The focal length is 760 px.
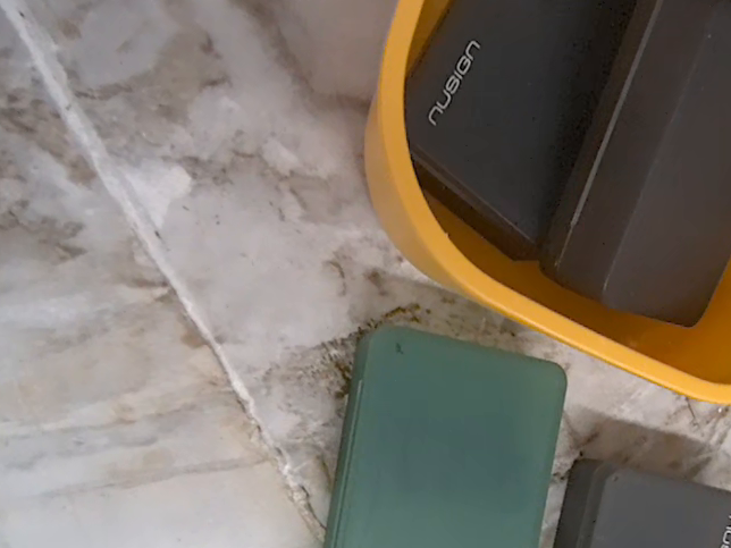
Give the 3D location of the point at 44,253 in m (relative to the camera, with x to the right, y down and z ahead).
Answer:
(-0.091, -0.002, 0.237)

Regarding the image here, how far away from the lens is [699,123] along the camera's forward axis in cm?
22.6

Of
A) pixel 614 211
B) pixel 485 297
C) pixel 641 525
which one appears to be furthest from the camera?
pixel 641 525

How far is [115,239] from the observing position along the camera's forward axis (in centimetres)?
24.2

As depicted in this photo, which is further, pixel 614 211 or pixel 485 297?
pixel 614 211

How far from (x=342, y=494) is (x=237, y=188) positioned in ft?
0.310

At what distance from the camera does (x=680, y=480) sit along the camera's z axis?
0.260 metres

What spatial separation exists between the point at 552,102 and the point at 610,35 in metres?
0.027

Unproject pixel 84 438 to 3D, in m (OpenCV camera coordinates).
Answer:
(-0.083, 0.048, 0.235)

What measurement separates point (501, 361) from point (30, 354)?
0.141 metres

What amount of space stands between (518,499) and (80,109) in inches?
6.79

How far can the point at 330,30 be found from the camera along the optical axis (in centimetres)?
26.3

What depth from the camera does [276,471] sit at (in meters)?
0.249

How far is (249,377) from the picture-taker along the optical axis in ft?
0.815

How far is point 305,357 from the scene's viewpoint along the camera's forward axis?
0.254 meters

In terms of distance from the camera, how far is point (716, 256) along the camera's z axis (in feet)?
0.754

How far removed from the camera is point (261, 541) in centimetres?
24.6

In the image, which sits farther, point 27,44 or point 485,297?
point 27,44

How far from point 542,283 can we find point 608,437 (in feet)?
0.260

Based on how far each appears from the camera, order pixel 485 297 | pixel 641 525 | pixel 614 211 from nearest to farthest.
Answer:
pixel 485 297 → pixel 614 211 → pixel 641 525

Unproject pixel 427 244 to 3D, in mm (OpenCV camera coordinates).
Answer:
(17, -5, 198)

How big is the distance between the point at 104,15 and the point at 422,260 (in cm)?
11.3
